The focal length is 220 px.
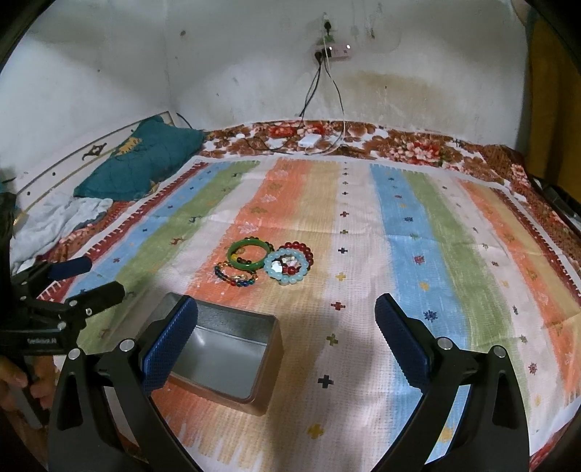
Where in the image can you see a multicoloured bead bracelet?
(236, 278)

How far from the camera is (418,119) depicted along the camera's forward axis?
846 mm

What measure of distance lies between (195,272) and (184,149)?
2.440ft

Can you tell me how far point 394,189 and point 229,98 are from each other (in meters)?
0.993

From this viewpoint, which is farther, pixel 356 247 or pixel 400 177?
pixel 400 177

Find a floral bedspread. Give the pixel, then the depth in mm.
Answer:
(418, 145), 793 mm

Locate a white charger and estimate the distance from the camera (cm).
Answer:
(309, 141), 90.6 cm

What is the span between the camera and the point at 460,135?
803mm

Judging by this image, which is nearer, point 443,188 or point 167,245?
point 167,245

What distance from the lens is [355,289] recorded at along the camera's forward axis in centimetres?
31.2

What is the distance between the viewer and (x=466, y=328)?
0.736ft

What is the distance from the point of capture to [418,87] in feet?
2.454

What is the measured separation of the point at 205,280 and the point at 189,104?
4.054 feet

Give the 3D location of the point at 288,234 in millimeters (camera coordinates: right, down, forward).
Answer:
(-3, -7, 432)

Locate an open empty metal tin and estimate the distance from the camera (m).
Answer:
[225,354], 0.236 m

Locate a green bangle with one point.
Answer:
(249,253)

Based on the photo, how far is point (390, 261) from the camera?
349mm

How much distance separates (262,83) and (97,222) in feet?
3.197

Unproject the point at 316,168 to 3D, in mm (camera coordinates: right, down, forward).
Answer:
(87, -222, 690)

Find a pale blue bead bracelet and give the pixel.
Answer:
(287, 268)

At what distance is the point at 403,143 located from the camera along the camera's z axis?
81.1 cm

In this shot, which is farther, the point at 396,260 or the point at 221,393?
the point at 396,260

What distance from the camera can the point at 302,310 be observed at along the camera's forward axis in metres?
0.290
